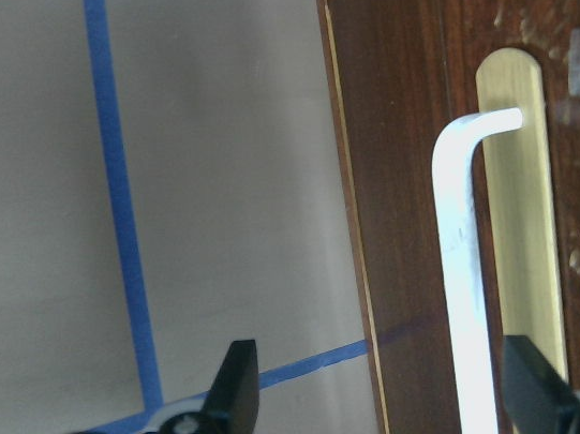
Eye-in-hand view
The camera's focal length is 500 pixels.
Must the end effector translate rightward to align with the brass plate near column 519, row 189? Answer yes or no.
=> yes
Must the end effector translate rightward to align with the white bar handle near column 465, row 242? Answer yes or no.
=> yes
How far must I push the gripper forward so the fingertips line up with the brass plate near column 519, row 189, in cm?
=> 2.4 cm
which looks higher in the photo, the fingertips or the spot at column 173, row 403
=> the fingertips
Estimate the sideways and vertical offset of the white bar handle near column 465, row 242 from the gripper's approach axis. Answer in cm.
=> right by 3.0 cm; up by 3.5 cm
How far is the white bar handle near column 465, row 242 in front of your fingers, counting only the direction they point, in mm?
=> 12 mm
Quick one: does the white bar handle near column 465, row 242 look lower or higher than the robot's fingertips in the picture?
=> higher
